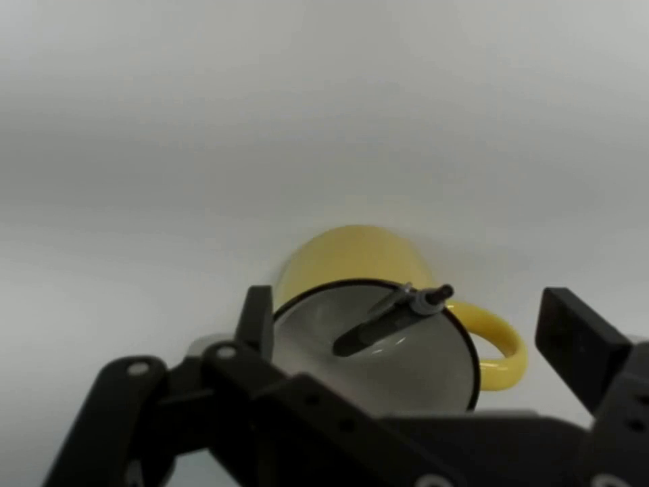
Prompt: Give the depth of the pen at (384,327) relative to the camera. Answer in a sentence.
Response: The depth at the pen at (384,327) is 20.6 centimeters.

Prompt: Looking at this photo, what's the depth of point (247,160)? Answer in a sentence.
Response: Looking through the camera, point (247,160) is about 26.0 centimeters away.

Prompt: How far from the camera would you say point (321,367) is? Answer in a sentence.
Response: The z-distance from the camera to point (321,367) is 27.0 centimeters.

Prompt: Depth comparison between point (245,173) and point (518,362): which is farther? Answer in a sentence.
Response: Between point (518,362) and point (245,173), the one that lies farther from the camera is point (245,173).

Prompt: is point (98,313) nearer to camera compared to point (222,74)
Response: No.

